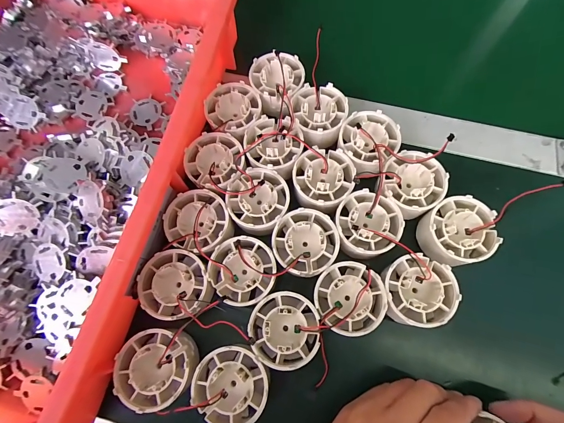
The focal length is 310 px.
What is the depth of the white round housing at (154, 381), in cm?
22.0
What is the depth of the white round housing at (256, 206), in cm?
26.5
